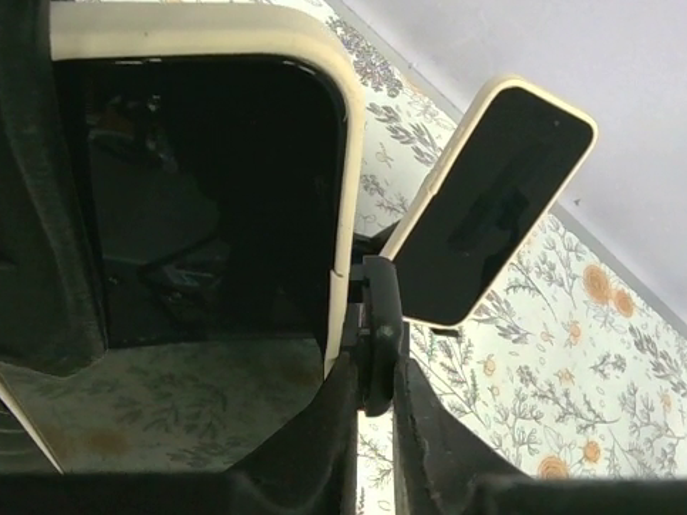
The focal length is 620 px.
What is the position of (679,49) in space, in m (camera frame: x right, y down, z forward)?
(0.250, -0.155, 0.450)

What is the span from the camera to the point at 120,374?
14.6cm

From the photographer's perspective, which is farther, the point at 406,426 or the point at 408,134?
the point at 408,134

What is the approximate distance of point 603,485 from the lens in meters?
0.033

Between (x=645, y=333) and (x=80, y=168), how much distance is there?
0.613 metres

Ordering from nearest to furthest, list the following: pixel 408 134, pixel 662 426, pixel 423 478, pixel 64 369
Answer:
pixel 423 478 < pixel 64 369 < pixel 408 134 < pixel 662 426

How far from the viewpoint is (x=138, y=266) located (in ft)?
0.401

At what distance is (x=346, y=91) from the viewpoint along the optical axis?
93 mm

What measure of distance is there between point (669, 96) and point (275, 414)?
457mm

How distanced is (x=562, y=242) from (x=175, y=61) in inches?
21.19

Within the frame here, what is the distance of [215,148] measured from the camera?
0.102 meters

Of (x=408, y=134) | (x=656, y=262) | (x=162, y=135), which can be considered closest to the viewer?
(x=162, y=135)

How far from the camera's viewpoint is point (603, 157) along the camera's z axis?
21.74 inches

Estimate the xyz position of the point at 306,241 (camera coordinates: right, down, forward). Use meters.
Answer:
(-0.007, -0.003, 0.119)

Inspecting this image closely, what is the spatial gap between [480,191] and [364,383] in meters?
0.210

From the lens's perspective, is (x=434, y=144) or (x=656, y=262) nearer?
(x=434, y=144)

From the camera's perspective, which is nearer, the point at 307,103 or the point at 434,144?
the point at 307,103

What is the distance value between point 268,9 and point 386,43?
18.74 inches

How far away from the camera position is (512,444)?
1.523 ft

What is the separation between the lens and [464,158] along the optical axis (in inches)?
12.30

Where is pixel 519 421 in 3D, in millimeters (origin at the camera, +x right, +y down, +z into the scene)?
(141, 131, 476)

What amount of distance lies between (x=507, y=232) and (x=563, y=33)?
0.732ft

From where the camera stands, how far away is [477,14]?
1.639ft
